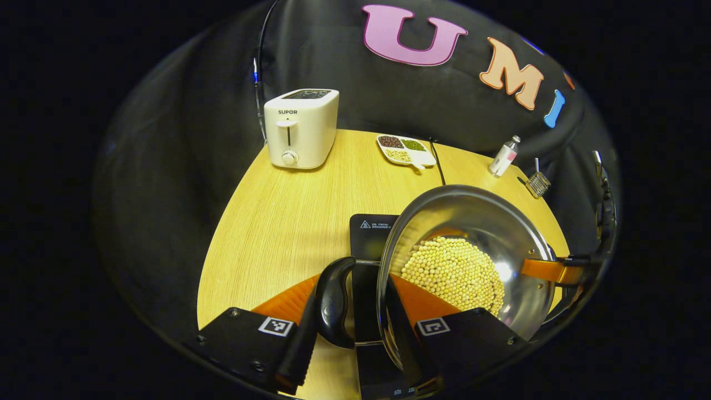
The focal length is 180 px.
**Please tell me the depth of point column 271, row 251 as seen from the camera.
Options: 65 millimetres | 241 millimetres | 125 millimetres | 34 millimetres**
241 millimetres

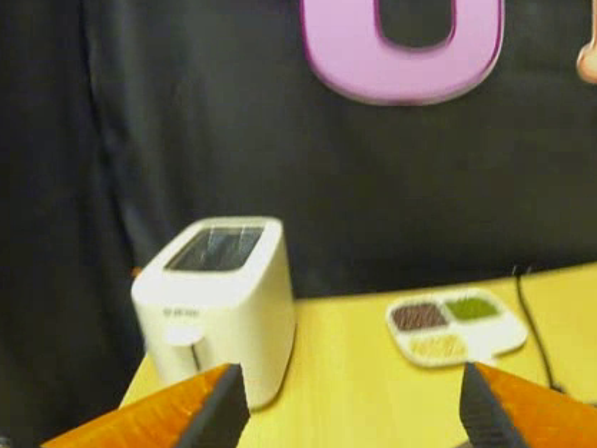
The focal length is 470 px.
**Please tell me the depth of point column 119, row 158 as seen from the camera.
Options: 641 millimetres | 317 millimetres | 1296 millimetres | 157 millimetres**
641 millimetres

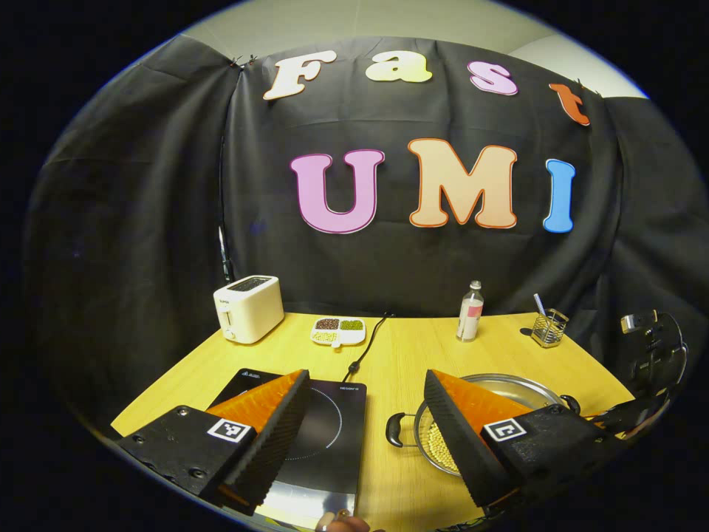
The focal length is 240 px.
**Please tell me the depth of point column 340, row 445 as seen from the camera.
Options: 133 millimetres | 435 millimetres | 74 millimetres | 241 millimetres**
241 millimetres

